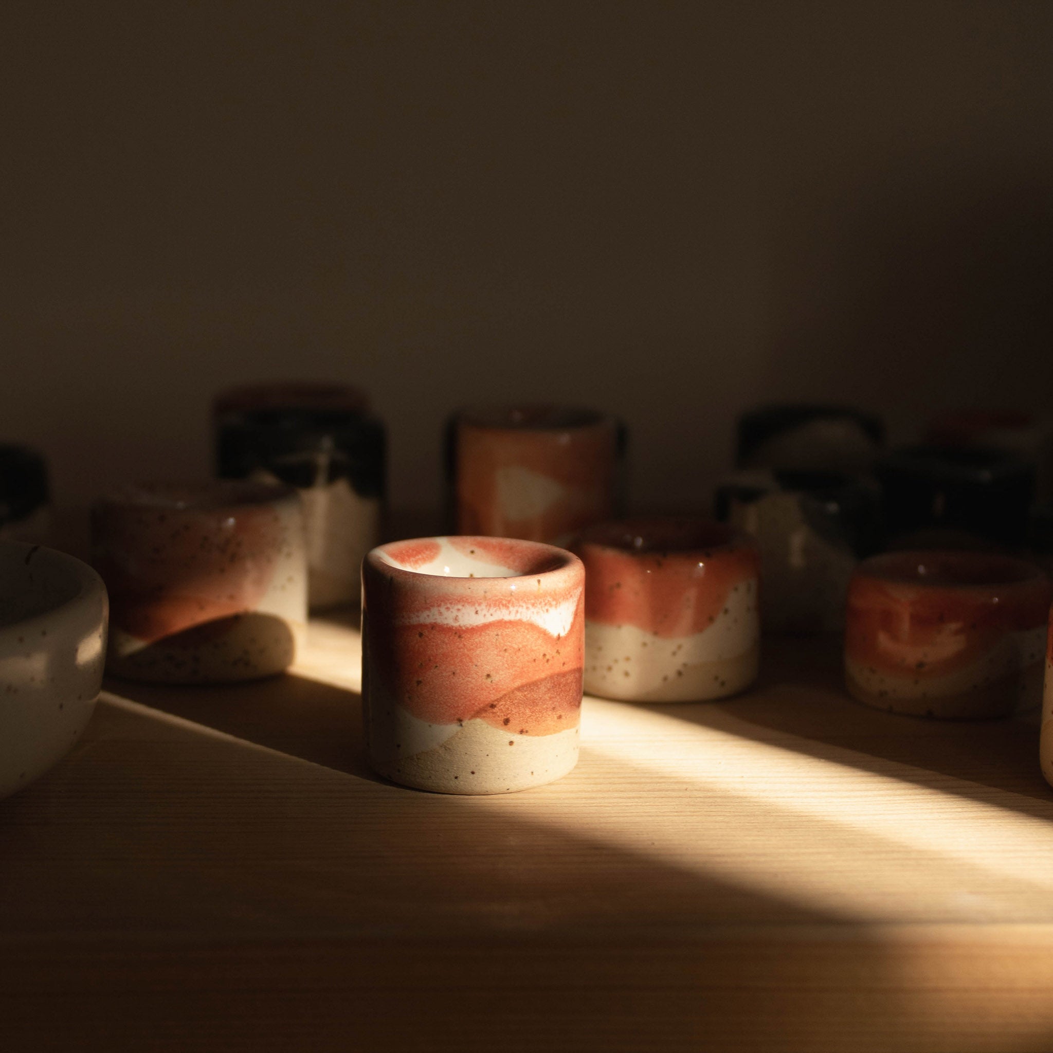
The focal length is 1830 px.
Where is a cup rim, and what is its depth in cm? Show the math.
Position in the image: (463, 580)
Edge pixels: (363, 561), (580, 561)
Apparent size = 580 - 363 = 217 px
True size: about 6.4 cm
Depth = focal length * true size / apparent size = 1830 * 6.4 / 217 = 54.0 cm
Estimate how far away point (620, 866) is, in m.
0.495
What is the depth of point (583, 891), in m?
0.482
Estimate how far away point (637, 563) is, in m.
0.590
